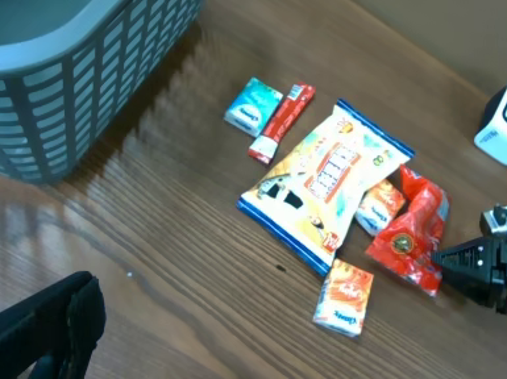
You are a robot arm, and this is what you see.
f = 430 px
Is the breadth of the orange carton at 344,299 smaller than 3.8 cm?
a) No
b) Yes

a

Need depth of the orange carton at 344,299 from the camera.
a) 12 cm
b) 49 cm
c) 100 cm
d) 24 cm

b

